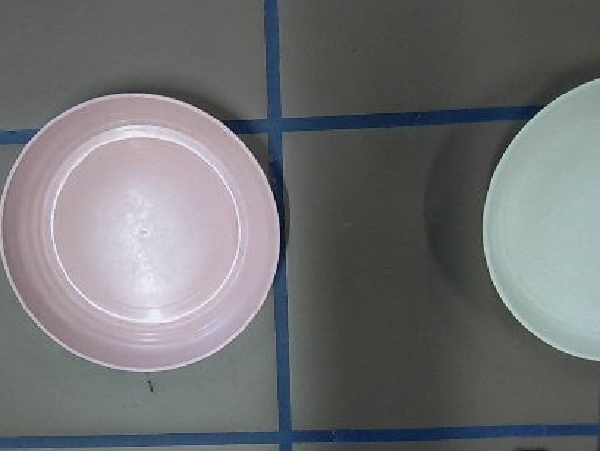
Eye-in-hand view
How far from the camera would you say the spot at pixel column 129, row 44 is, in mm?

480

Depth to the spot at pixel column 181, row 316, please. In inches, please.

20

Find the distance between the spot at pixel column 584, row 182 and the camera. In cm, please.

50

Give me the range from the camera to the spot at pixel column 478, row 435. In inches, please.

21

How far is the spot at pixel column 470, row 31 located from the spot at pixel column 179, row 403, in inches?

14

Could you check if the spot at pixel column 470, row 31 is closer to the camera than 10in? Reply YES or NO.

NO

